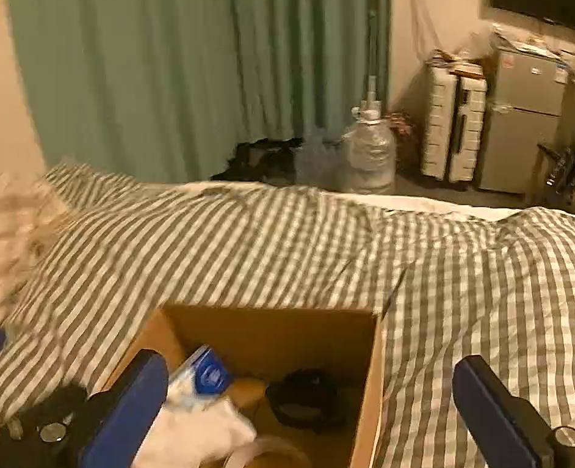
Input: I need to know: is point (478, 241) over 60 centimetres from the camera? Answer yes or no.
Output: No.
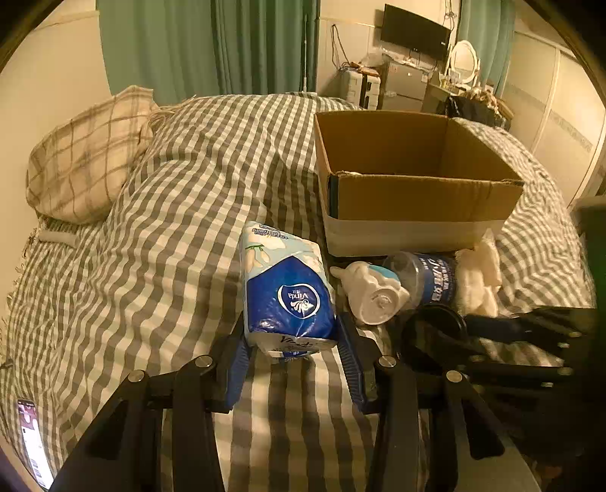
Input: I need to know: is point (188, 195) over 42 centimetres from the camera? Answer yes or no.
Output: No.
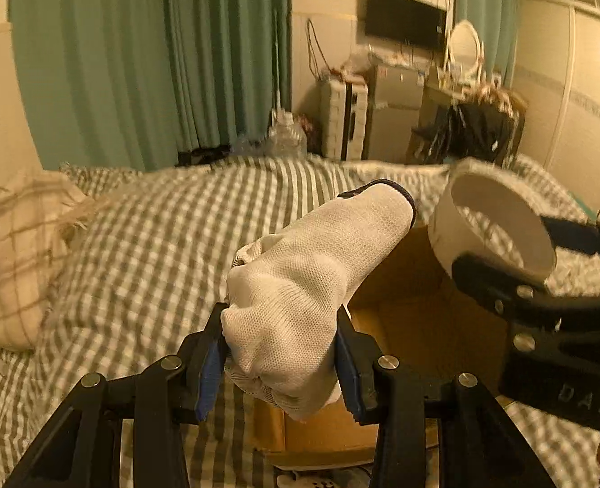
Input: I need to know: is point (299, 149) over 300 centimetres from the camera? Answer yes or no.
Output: No.
